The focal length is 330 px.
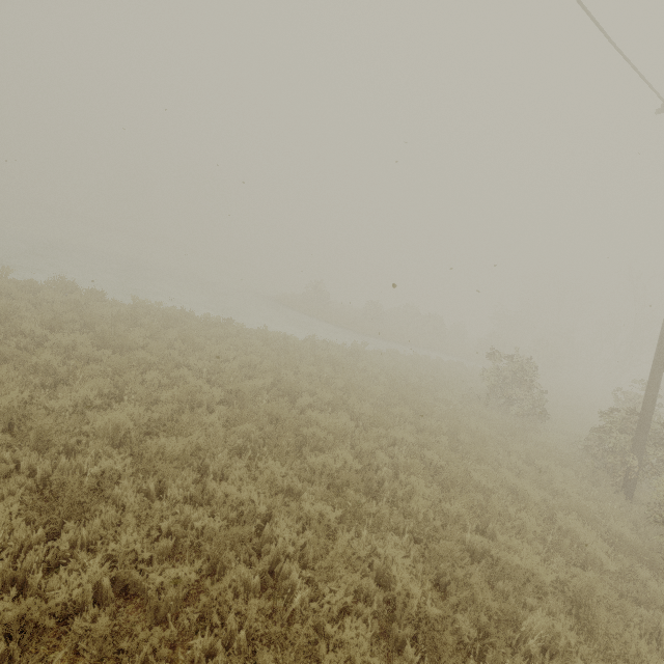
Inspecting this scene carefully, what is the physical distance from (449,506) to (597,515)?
15.4ft

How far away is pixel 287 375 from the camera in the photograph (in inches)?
419

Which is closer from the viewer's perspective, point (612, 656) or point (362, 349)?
point (612, 656)

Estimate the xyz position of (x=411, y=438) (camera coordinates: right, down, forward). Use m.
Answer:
(2.02, 2.70, 8.44)

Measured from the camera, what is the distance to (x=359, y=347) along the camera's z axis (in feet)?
59.3

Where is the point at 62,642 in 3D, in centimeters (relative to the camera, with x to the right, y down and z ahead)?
(-248, 286, 306)

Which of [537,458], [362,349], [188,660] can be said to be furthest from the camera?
[362,349]

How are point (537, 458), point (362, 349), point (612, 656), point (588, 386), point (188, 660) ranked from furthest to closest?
point (588, 386) > point (362, 349) > point (537, 458) > point (612, 656) > point (188, 660)

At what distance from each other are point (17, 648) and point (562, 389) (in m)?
31.3

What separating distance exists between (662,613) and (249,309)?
21.8 meters

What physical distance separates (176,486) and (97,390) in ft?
9.72

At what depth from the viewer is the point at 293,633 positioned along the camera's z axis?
3.30m

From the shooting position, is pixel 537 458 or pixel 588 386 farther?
pixel 588 386

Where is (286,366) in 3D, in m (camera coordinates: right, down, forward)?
(-1.53, 1.18, 11.23)

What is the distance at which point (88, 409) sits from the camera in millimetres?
6223

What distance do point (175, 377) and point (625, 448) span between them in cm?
1321

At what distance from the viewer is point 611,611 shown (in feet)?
16.0

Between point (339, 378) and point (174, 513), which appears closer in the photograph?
point (174, 513)

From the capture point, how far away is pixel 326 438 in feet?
25.4

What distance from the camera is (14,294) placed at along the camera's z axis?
33.4 feet

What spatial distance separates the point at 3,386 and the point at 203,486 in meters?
3.98
